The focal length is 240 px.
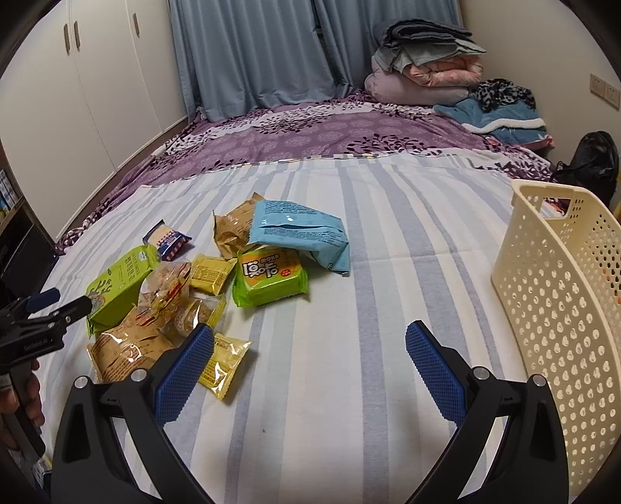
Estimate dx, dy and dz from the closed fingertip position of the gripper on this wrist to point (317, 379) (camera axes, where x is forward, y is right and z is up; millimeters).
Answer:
(37, 5, -59)

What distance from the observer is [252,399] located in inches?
6.24

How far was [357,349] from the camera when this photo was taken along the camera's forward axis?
0.18m

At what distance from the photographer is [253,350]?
19.2 centimetres

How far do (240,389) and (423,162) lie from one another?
647 mm

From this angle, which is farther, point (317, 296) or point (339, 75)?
point (339, 75)

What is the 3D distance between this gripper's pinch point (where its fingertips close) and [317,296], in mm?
96

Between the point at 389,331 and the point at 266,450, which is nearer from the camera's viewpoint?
the point at 266,450

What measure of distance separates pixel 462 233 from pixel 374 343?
18.4 cm

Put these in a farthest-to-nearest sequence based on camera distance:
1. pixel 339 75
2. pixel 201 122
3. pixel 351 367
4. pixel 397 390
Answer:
1. pixel 201 122
2. pixel 339 75
3. pixel 351 367
4. pixel 397 390

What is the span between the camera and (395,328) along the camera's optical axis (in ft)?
0.61

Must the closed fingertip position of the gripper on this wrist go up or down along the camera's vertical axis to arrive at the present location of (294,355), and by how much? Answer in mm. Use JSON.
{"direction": "down", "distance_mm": 45}

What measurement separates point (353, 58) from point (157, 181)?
4.232ft

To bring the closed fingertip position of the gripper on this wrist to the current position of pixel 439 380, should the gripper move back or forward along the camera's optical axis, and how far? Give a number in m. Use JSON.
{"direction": "back", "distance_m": 0.057}

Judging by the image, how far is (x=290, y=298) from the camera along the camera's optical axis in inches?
8.98

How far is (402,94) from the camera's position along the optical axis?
969 mm

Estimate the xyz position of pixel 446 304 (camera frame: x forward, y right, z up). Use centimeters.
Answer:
(19.2, 12.6, -4.5)

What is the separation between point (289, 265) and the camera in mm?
227

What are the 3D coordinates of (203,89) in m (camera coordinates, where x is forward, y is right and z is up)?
(1.127, -0.672, 1.047)

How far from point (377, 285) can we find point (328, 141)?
2.188 feet

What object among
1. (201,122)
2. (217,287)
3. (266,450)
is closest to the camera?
(266,450)

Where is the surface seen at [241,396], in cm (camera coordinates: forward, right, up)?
(16.1, -5.5, -11.2)

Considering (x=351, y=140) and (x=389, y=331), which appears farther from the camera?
(x=351, y=140)

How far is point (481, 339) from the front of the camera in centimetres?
15.9

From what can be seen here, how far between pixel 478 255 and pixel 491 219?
0.295ft

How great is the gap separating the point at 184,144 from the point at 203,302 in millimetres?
1206

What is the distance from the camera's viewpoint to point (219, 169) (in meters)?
0.69
